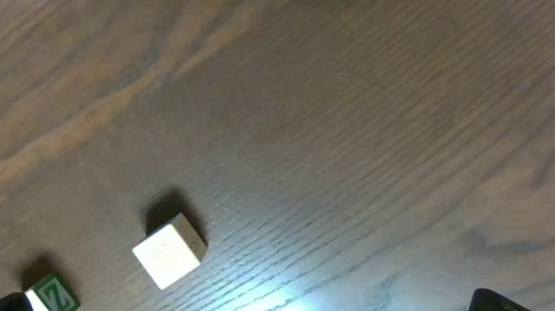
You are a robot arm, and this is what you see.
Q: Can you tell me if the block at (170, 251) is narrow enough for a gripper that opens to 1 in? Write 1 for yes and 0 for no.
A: 0
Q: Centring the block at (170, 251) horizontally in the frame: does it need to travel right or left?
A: right
